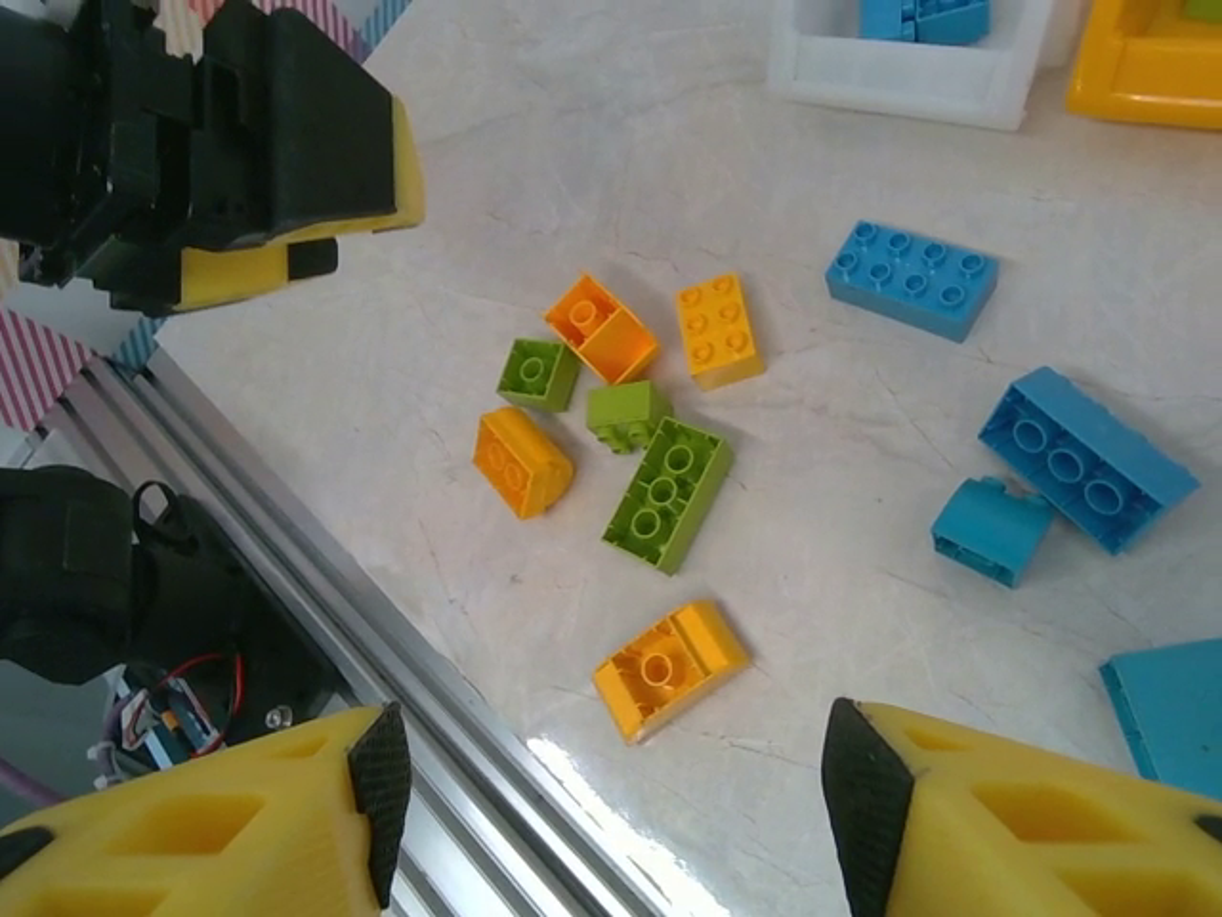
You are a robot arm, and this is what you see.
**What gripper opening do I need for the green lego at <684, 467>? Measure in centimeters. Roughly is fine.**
4 cm

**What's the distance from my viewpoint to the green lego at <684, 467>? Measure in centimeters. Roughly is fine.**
34 cm

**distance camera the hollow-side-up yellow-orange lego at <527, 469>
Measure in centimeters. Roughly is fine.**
35 cm

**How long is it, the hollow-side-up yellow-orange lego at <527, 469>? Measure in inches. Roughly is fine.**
2 in

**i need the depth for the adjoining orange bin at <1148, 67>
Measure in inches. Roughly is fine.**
11 in

